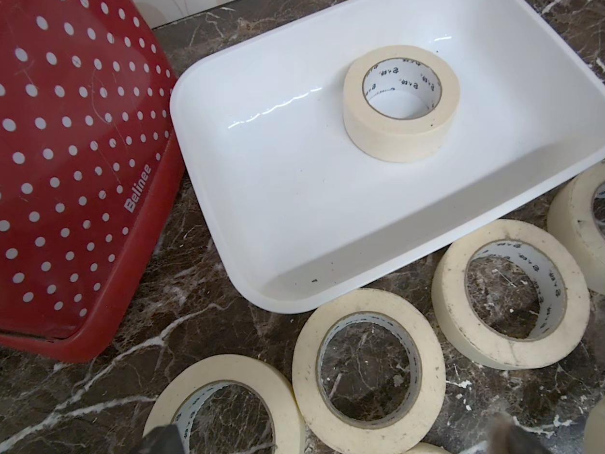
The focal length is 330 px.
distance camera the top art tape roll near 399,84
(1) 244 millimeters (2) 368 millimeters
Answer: 2
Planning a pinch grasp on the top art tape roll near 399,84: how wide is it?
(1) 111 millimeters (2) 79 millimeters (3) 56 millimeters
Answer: 1
